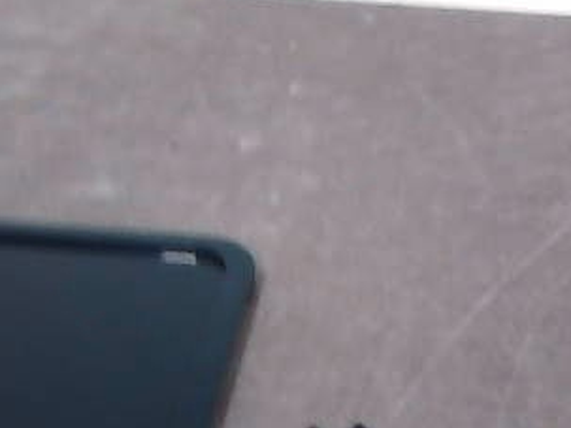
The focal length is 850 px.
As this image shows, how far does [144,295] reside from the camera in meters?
0.35

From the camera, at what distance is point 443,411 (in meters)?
0.30

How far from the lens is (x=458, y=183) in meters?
0.44

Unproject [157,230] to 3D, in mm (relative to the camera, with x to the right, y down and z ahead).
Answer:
(-59, 8, 395)

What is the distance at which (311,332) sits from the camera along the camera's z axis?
0.34 meters

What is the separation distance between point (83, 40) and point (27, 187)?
8.22 inches

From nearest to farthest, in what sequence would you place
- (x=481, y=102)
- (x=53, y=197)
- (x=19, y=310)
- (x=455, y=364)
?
(x=455, y=364) → (x=19, y=310) → (x=53, y=197) → (x=481, y=102)

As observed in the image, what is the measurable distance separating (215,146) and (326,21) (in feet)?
0.74

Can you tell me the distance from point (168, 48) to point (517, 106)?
0.792 feet

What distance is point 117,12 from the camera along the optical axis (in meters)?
0.66

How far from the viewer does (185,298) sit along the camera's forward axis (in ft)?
1.14

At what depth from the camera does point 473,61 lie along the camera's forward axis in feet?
1.95

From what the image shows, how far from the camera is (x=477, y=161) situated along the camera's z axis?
0.46 m

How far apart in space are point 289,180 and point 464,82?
0.591ft

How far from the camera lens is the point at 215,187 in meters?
0.43

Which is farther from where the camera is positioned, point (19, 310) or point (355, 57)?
point (355, 57)

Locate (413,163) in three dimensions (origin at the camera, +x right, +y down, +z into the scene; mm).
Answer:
(70, -28, 460)

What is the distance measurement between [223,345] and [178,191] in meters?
0.13

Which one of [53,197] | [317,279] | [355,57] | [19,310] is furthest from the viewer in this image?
[355,57]

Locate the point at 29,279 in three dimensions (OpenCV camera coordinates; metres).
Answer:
(-0.106, 0.028, 0.359)

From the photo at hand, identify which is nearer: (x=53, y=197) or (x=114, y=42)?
(x=53, y=197)

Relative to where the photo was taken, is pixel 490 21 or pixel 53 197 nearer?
pixel 53 197

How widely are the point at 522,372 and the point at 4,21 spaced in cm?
47.3
